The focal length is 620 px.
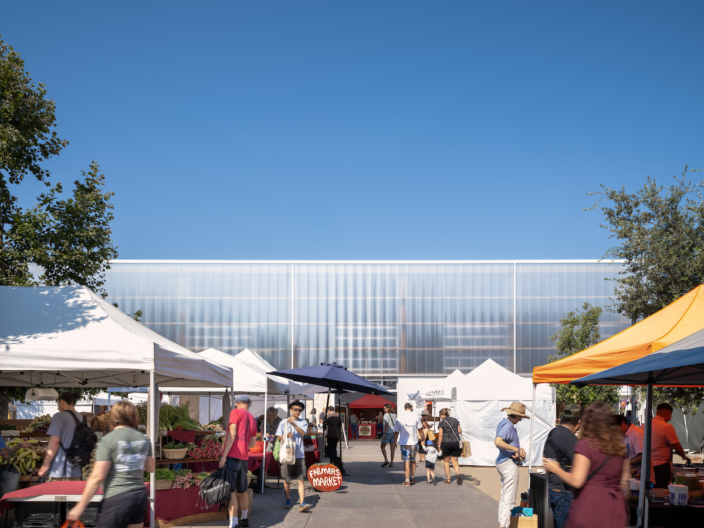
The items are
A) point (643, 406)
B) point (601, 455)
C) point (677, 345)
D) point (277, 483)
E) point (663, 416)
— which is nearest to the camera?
point (601, 455)

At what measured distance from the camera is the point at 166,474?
8836 millimetres

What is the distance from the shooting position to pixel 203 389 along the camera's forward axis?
17.1 m

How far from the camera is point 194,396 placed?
34.2 metres

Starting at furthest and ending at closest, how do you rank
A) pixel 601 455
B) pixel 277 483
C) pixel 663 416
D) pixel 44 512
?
pixel 277 483 → pixel 663 416 → pixel 44 512 → pixel 601 455

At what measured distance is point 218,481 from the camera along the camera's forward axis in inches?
329

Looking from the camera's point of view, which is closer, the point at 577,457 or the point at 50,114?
the point at 577,457

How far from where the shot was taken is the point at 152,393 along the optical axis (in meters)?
7.59

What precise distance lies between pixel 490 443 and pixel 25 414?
974 inches

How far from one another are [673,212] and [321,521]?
43.3 feet

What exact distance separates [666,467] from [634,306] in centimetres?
949

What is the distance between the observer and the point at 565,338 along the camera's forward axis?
103 ft

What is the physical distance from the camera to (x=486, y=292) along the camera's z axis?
148 feet

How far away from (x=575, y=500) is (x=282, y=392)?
14.0 meters

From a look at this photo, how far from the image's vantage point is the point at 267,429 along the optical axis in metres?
16.5

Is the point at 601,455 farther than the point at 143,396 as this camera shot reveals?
No

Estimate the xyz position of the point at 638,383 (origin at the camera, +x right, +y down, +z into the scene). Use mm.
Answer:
(4018, 1682, 8750)

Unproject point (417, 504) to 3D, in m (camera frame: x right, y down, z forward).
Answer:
(1.20, 4.40, 11.44)

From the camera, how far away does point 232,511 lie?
27.8 ft

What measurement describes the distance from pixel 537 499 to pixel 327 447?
9055 millimetres

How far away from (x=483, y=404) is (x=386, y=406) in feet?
10.0

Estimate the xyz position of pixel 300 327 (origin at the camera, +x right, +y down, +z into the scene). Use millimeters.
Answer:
(-3691, 4577, 44875)

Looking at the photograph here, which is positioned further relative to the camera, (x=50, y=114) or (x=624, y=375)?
(x=50, y=114)
